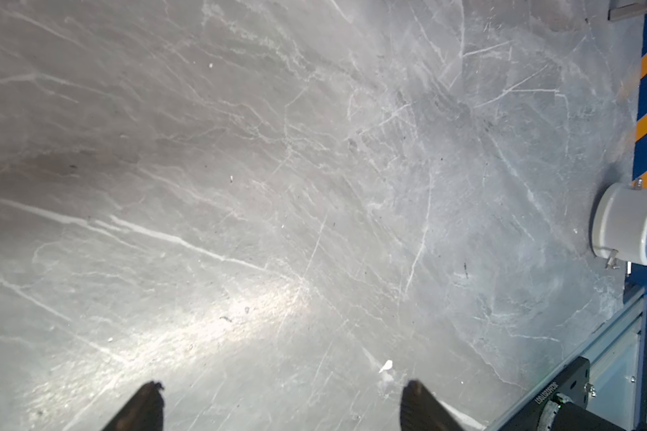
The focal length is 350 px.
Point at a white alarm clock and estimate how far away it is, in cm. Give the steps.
Position in the image: (633, 224)
Opposite edges: (622, 262), (639, 187)
Size in the image = sqrt((639 - 622)^2 + (262 - 187)^2) = 77 px
Real size: about 8.2 cm
Distance from the camera = focal length * real size / size in the image = 350 * 8.2 / 77 = 37.3 cm
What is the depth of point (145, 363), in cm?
16.9
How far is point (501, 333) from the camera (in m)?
0.338
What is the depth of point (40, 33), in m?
0.135
